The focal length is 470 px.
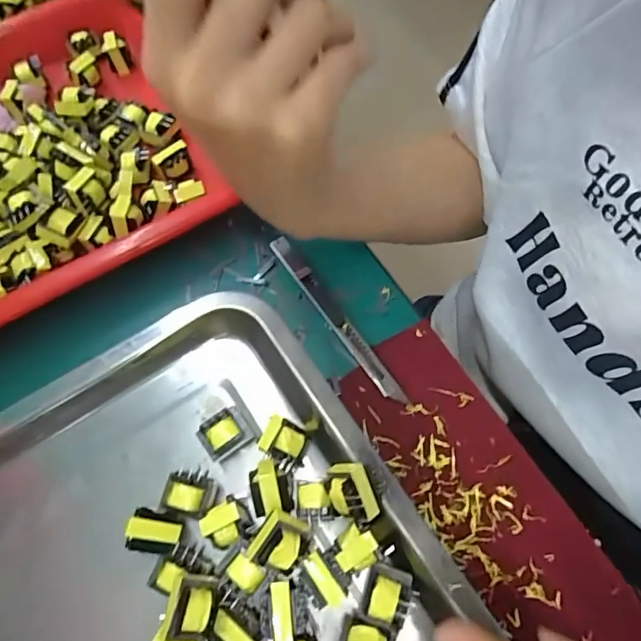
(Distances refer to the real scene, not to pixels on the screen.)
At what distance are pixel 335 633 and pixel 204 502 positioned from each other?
0.297 feet

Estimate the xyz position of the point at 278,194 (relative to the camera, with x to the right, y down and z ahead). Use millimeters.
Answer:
(-20, -60, 222)

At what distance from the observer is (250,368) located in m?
0.270

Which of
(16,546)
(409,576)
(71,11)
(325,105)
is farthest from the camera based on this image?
(71,11)

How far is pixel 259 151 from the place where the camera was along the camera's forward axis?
0.191 meters

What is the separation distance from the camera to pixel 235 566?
0.218 metres

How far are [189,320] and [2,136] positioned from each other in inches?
8.02

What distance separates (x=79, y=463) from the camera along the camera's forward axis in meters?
0.254

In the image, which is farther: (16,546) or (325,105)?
(16,546)

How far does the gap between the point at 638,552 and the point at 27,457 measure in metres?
0.357

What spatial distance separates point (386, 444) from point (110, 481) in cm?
15.1

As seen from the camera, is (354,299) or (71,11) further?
(71,11)

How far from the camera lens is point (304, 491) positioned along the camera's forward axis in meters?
0.229

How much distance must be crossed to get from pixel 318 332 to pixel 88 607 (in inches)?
7.37

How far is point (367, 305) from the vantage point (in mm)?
289

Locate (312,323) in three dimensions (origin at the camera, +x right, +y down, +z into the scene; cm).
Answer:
(-0.5, 0.2, 28.6)

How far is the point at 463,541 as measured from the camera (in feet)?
0.759

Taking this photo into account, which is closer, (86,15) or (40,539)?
(40,539)

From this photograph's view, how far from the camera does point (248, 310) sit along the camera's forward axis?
26.8 centimetres

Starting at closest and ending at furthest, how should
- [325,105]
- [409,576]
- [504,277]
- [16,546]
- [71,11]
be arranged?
[325,105] < [409,576] < [16,546] < [504,277] < [71,11]

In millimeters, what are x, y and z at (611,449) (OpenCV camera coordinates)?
(174, 77, 278)

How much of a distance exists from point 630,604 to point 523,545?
0.048 m

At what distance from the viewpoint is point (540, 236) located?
28.6 centimetres
